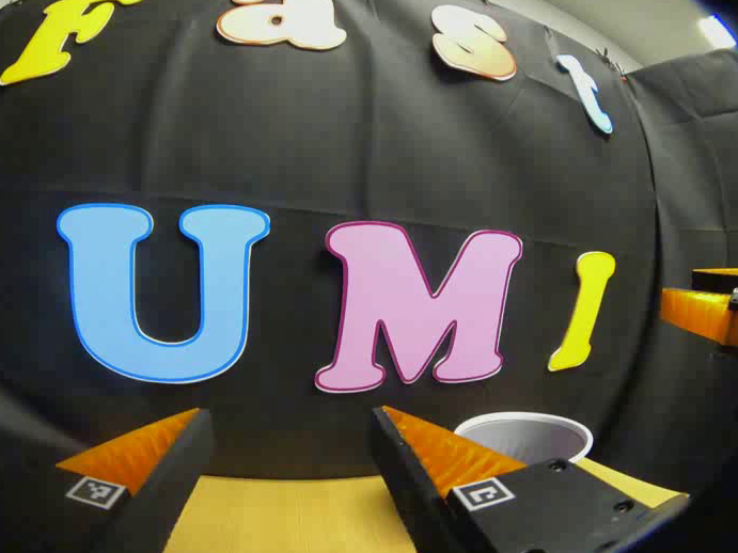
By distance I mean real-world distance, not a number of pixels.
Input: Now find how far the spot at pixel [30, 128] is from the spot at pixel [393, 113]. Tell me briefly.
Output: 0.656 m
Input: Which has the larger distance to the camera, the spot at pixel [441, 109] or the spot at pixel [195, 198]? Tell me briefly.
Output: I'd go with the spot at pixel [441, 109].
Input: What's the camera's distance to the spot at pixel [405, 306]? Tell me briefly.
Output: Somewhere near 0.520 m.
Input: The spot at pixel [29, 182] to the spot at pixel [441, 109], how far? Tell me briefly.
Output: About 0.730 m, straight-line.
Input: Range to the spot at pixel [393, 113]? Tell me briefly.
Output: 0.498 m, roughly.
Input: Tell me the distance from the camera to the spot at pixel [29, 182]. Tell me briefly.
Output: I'd estimate 0.333 m.
Input: In the actual world, the spot at pixel [357, 275] is how far from the spot at pixel [405, 306]? Tell me briefly.
Output: roughly 0.094 m
